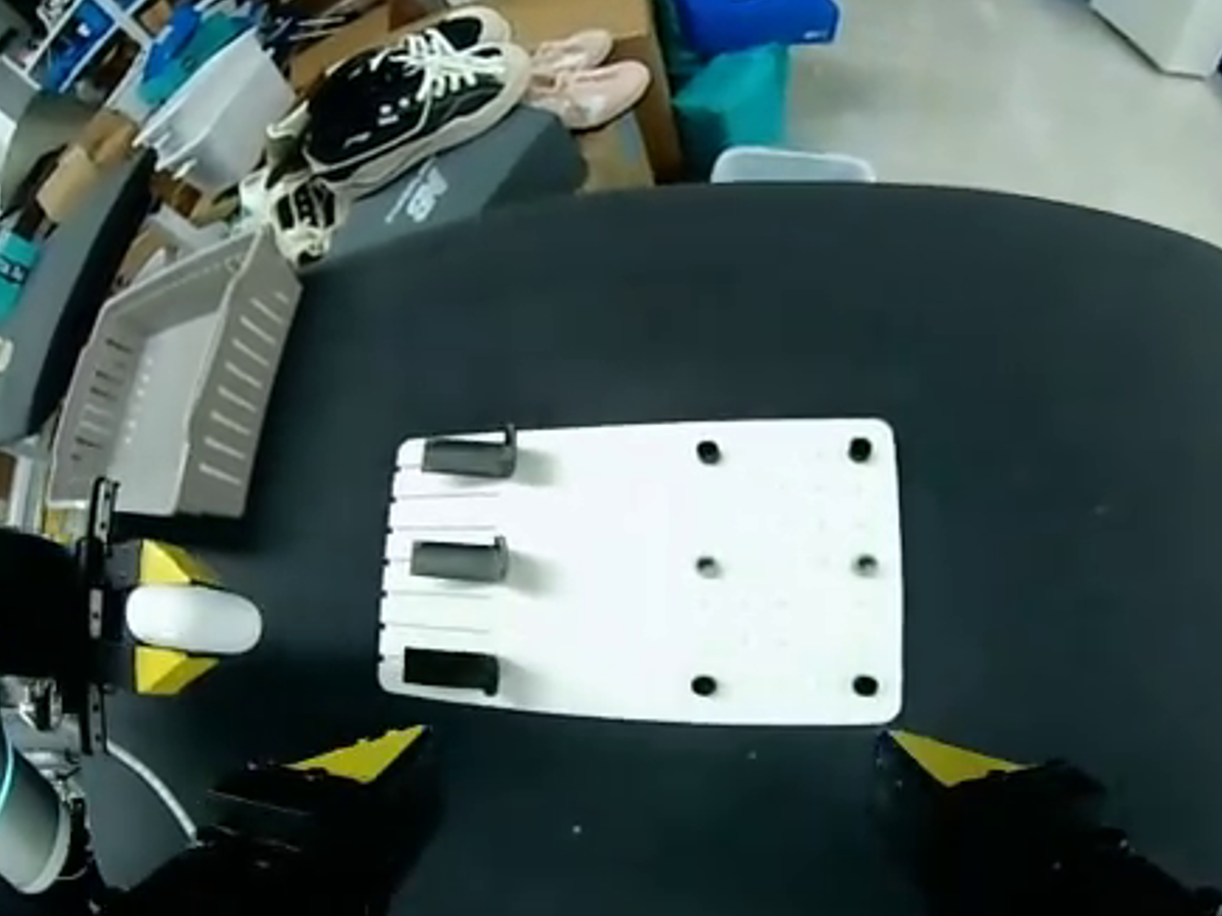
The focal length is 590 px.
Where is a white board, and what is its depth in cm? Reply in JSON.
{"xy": [605, 622], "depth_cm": 30.9}
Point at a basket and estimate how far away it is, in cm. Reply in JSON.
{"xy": [175, 375], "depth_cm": 46.3}
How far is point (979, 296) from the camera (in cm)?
31.3
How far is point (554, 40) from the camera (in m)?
0.78
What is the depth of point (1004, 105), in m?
1.18
